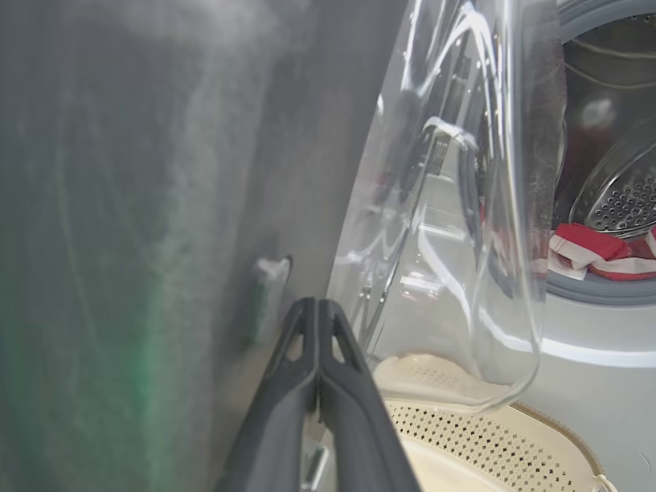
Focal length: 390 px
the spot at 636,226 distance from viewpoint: 473mm.
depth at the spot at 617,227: 485mm.
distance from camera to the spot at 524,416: 513mm.
